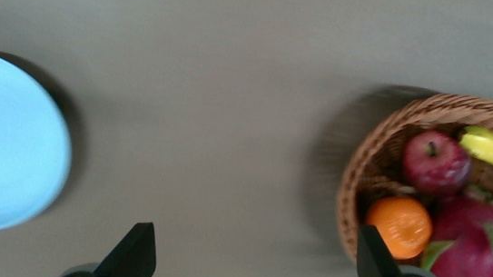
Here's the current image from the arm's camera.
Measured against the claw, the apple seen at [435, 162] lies right.
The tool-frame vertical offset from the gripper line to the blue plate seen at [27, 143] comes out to 7 millimeters up.
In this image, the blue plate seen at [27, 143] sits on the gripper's left.
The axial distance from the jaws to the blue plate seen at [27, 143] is 224 millimeters.
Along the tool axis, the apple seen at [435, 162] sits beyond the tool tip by 217 millimeters.
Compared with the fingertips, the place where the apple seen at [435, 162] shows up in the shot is higher.
